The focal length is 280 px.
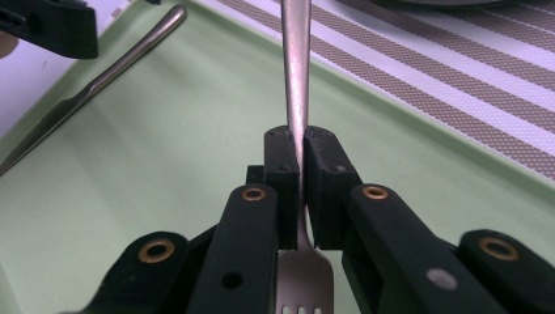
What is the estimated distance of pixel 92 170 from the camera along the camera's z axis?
0.219m

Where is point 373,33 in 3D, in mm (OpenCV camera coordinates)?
(67, -86, 194)

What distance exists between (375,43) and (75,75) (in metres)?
0.256

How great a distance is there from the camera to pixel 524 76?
156 mm

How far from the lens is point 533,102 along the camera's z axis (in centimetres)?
15.0

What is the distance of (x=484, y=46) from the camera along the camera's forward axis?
169 millimetres

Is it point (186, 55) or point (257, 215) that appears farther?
point (186, 55)

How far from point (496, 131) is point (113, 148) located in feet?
0.838

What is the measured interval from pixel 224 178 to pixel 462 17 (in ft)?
0.605

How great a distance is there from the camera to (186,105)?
0.215 metres

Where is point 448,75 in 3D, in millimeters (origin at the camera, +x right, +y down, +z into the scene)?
(103, -50, 169)

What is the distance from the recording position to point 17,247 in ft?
0.699

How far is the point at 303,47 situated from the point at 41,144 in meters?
0.264

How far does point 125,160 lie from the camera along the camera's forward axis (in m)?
0.214

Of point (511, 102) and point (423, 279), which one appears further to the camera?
point (511, 102)

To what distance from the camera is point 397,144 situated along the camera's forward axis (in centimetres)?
16.1

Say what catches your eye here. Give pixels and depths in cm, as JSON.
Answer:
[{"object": "knife", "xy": [90, 89], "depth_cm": 24.4}]

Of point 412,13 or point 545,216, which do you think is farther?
point 412,13
